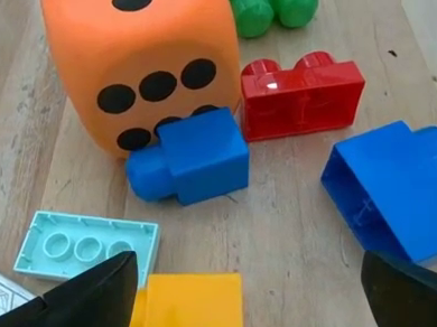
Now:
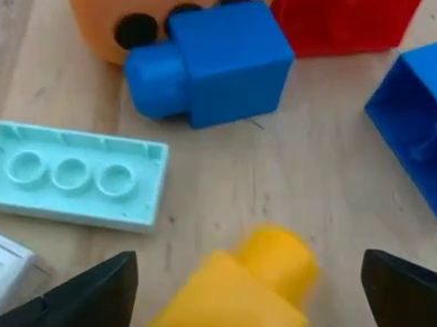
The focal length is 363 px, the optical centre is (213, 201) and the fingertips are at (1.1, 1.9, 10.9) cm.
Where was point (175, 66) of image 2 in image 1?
[161, 165]
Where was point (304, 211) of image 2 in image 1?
[266, 270]
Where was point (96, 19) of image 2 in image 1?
[104, 134]
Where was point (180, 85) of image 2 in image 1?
[166, 179]
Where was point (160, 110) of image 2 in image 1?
[154, 195]
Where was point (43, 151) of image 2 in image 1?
[69, 232]
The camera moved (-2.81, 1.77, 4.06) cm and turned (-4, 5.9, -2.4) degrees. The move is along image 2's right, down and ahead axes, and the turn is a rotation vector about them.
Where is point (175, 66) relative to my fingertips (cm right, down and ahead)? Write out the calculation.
Match in image 1: (161, 165)
Lens distortion: small
Without the rotation = (161, 165) rotated by (4, -5.9, 2.4) degrees = (124, 135)
Parallax in y = 135 - 66 = 69 px
Pixels from centre = 135 - 201 = -66 px
Depth = (focal length × move down - pixels from centre × move ahead) / parallax = (363 × 1.77 - (-66) × 4.06) / 69 = (642.51 - (-267.96)) / 69 = 910.47 / 69 = 13.2 cm
Right of the camera = (x - centre x) × depth / focal length = (175 - 213) × 13.2 / 363 = -1.4 cm
Down from the camera = (y - centre y) × depth / focal length = (66 - 201) × 13.2 / 363 = -4.9 cm
Offset = (right, down, depth) - fingertips = (-1.4, -4.9, 13.2) - (1.1, 1.9, 10.9) = (-2.5, -6.8, 2.3) cm
Between the fingers? no
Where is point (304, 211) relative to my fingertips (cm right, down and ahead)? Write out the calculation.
Match in image 1: (266, 270)
Lens distortion: small
Without the rotation = (266, 270) rotated by (4, -5.9, 2.4) degrees = (226, 245)
Parallax in x = 226 - 304 = -78 px
Pixels from centre = 226 - 213 = 13 px
Depth = (focal length × move right - pixels from centre × move ahead) / parallax = (363 × (-2.81) - 13 × 4.06) / (-78) = (-1020.03 - 52.78) / (-78) = -1072.81 / (-78) = 13.8 cm
Right of the camera = (x - centre x) × depth / focal length = (304 - 213) × 13.8 / 363 = 3.5 cm
Down from the camera = (y - centre y) × depth / focal length = (211 - 201) × 13.8 / 363 = 0.4 cm
Offset = (right, down, depth) - fingertips = (3.5, 0.4, 13.8) - (1.1, 1.9, 10.9) = (2.4, -1.5, 2.9) cm
Between the fingers? no
